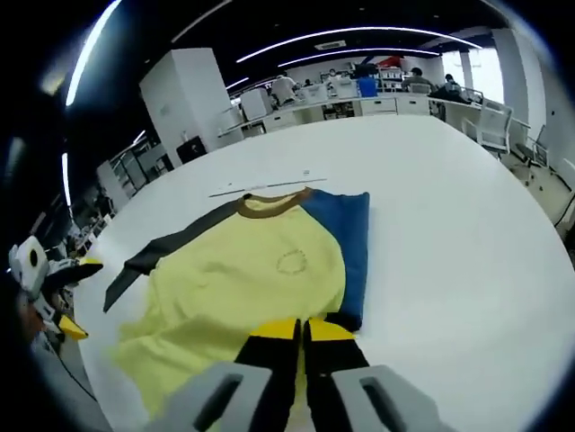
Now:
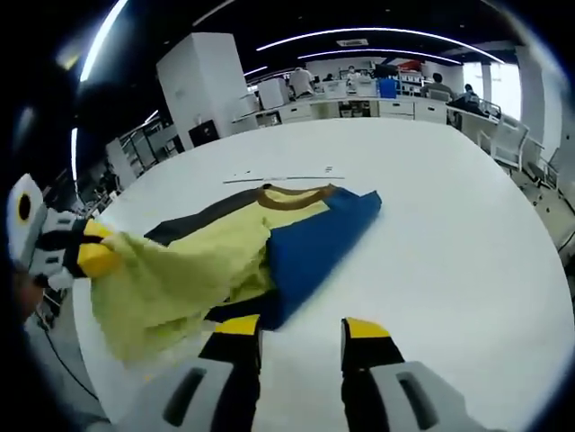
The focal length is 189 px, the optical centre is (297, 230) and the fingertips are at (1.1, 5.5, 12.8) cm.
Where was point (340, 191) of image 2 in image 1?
[316, 193]
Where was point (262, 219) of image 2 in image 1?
[243, 229]
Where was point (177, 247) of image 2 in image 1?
[165, 263]
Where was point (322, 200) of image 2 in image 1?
[298, 204]
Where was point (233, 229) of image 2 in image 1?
[216, 242]
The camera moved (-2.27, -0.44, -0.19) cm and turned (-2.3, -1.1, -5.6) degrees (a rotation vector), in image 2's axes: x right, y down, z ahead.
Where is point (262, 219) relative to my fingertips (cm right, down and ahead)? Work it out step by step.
Same point in image 1: (243, 229)
Lens distortion: too large to triangulate
Depth: about 26.9 cm
Right of the camera = (x - centre x) * depth / focal length = (262 - 297) * 26.9 / 189 = -5.0 cm
Down from the camera = (y - centre y) * depth / focal length = (219 - 230) * 26.9 / 189 = -1.6 cm
From the fingertips = (right, down, depth) - fingertips = (-5.0, -1.6, 26.9) - (1.1, 5.5, 12.8) = (-6.1, -7.1, 14.1) cm
Between the fingers? no
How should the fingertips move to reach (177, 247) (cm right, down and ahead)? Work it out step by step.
Same point in image 1: (165, 263)
Lens distortion: too large to triangulate
Depth: about 25.8 cm
Right of the camera: about -19.3 cm
Down from the camera: about 2.7 cm
From the fingertips = (right, down, depth) - fingertips = (-19.3, 2.7, 25.8) - (1.1, 5.5, 12.8) = (-20.4, -2.8, 13.0) cm
Between the fingers? no
